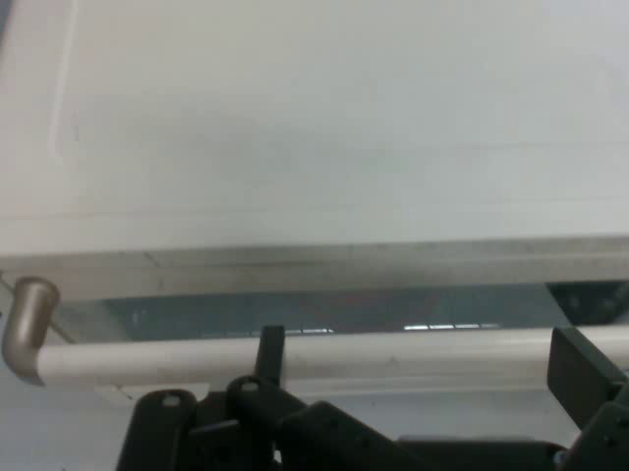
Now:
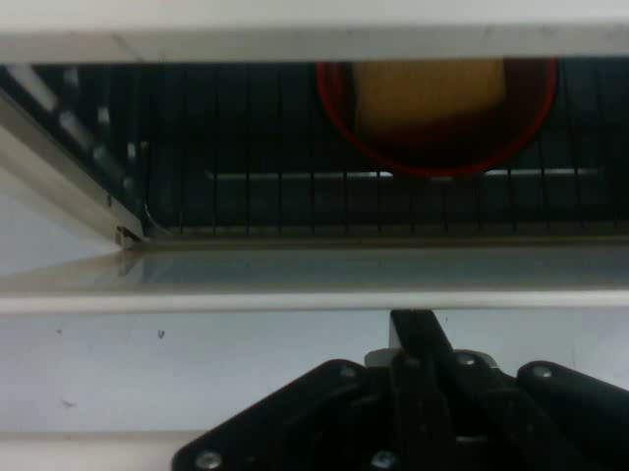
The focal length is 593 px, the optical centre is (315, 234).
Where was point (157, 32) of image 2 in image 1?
[173, 248]
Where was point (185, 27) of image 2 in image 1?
[189, 245]
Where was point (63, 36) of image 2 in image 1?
[120, 251]
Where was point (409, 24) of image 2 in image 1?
[311, 241]
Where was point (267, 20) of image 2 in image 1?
[234, 240]
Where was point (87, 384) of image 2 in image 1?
out of view
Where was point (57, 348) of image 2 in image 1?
out of view
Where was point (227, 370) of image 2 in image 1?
out of view
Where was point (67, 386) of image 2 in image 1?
out of view
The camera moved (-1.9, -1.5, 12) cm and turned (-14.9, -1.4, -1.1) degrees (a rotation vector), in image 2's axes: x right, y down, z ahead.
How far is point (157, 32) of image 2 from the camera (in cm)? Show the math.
In image 1: (173, 248)
Lens distortion: small
Without the rotation = (173, 248) rotated by (14.9, 1.4, 1.1) degrees = (186, 89)
Disparity in y = 89 - 32 = 57 px
Pixels from centre = 89 - 234 = -145 px
Depth = (focal length × move down - pixels from centre × move ahead) / disparity = (593 × (-1.5) - (-145) × 12) / 57 = (-889.5 - (-1740)) / 57 = 850.5 / 57 = 14.9 cm
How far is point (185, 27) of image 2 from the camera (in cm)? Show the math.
In image 1: (189, 245)
Lens distortion: small
Without the rotation = (189, 245) rotated by (14.9, 1.4, 1.1) degrees = (202, 86)
Disparity in y = 86 - 27 = 59 px
Pixels from centre = 86 - 234 = -148 px
Depth = (focal length × move down - pixels from centre × move ahead) / disparity = (593 × (-1.5) - (-148) × 12) / 59 = (-889.5 - (-1776)) / 59 = 886.5 / 59 = 15.0 cm
